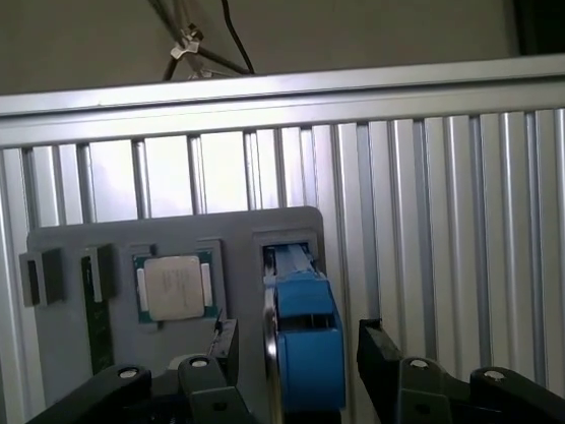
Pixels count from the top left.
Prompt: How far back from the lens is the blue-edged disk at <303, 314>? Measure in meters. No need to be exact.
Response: 0.14

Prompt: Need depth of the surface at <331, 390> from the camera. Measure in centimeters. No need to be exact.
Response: 13

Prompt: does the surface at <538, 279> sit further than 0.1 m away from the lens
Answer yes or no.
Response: yes

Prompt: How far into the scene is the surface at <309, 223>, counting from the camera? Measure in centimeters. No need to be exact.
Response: 29

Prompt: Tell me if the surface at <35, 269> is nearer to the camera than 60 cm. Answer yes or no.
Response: yes

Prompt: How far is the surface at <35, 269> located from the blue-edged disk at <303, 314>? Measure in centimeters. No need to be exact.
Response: 21

